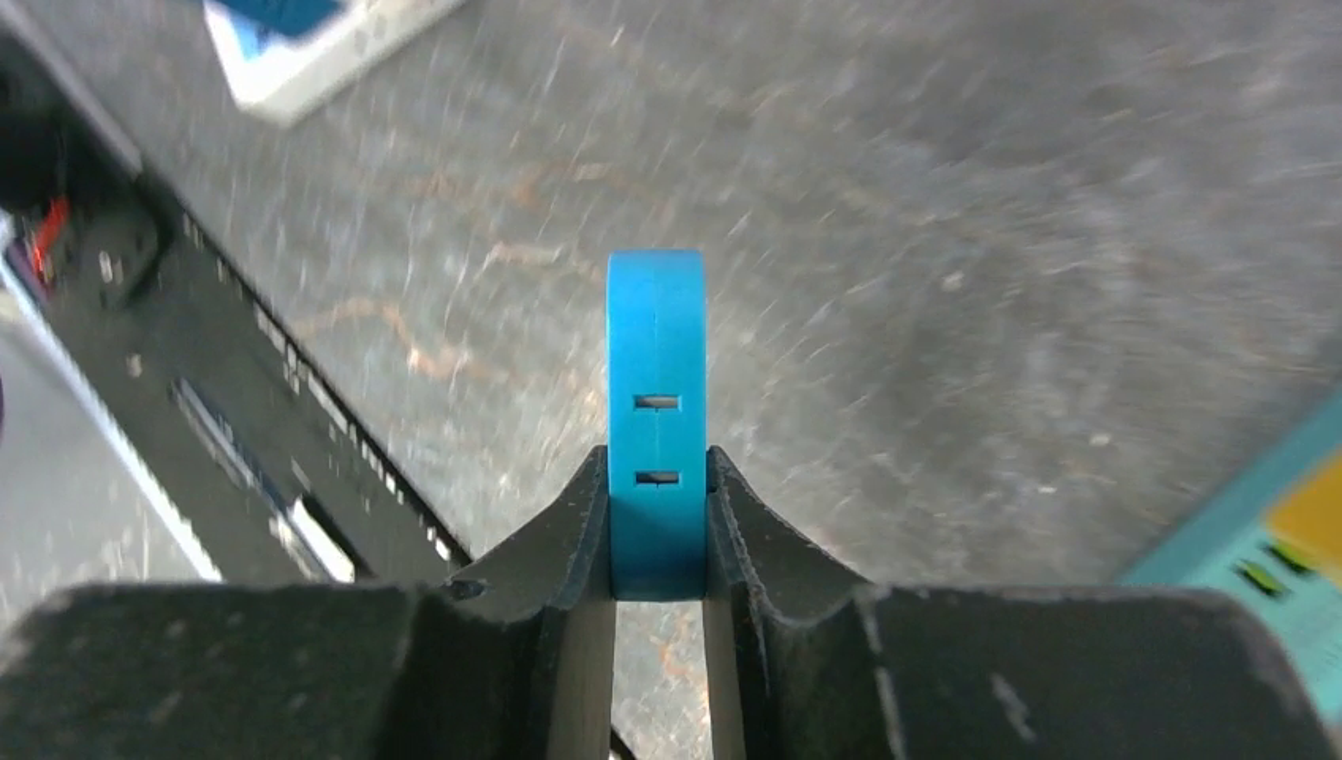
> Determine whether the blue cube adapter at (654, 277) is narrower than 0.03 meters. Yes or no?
Yes.
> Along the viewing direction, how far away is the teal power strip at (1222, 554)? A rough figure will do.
The estimated depth of the teal power strip at (1222, 554) from the camera is 0.20 meters.
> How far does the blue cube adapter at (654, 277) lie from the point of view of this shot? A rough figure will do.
Along the camera's viewing axis, the blue cube adapter at (654, 277) is 0.11 meters out.
